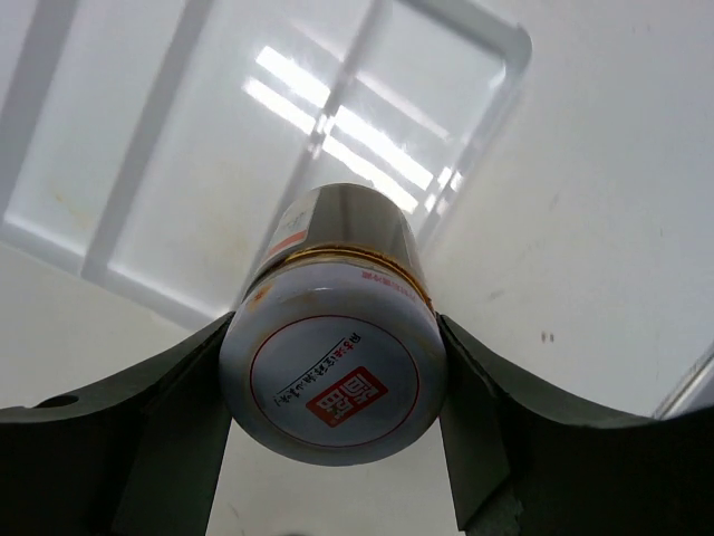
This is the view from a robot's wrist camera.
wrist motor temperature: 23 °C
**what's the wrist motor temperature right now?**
the wrist motor is at 23 °C.

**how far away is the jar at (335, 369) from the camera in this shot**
roughly 111 millimeters

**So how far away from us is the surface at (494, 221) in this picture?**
roughly 316 millimeters

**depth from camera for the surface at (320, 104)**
roughly 298 millimeters

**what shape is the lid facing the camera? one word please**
round

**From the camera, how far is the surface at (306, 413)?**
roughly 117 millimeters

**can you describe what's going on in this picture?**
a dark two-fingered gripper is holding a jar with its pale lid facing the camera. behind it there's a shiny white divided tray with bright light reflections, sitting on a plain whitish surface.

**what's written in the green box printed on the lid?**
the box printed on the lid is actually red, not green, with pale characters in it.

